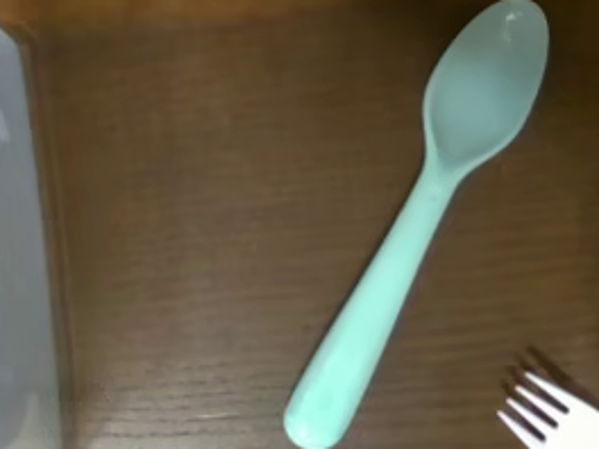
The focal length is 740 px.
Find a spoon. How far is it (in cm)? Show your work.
Position in the image: (486, 78)
Opposite edges: (303, 448), (528, 0)
Size in the image = sqrt((528 - 303)^2 + (448 - 0)^2) = 501 px
Actual size ≈ 16.2 cm
Depth = focal length * actual size / size in the image = 740 * 16.2 / 501 = 23.9 cm
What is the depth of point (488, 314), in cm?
25.2
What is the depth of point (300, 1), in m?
0.243
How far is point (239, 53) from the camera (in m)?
0.247
